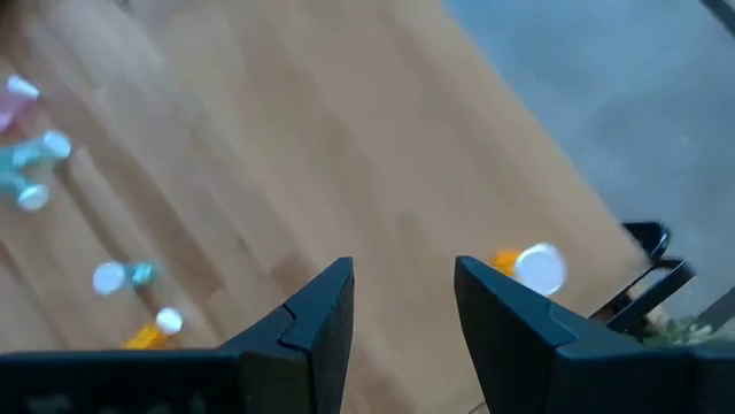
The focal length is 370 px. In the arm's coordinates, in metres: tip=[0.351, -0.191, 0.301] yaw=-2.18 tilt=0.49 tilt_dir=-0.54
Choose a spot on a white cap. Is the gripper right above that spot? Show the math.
White cap: at (169, 321)
Where the gripper would land: (397, 262)
Offset right in the picture ≈ -0.245 m
Offset up in the picture ≈ -0.066 m
Picture right, in the arm's axes = (cos(yaw), sin(yaw)) = (cos(-2.18), sin(-2.18)) = (-0.572, -0.820)
Picture up, in the arm's axes = (-sin(yaw), cos(yaw)) = (0.820, -0.572)
Move = offset right · picture right + offset up · picture up = -0.245 · (-0.572, -0.820) + (-0.066) · (0.820, -0.572) = (0.086, 0.239) m
Goal = tip + move = (0.351, -0.191) + (0.086, 0.239) = (0.437, 0.048) m
Length of the move = √(0.086² + 0.239²) = 0.254 m
Lined up (within 0.02 m)? 0.254 ≥ 0.02, so no
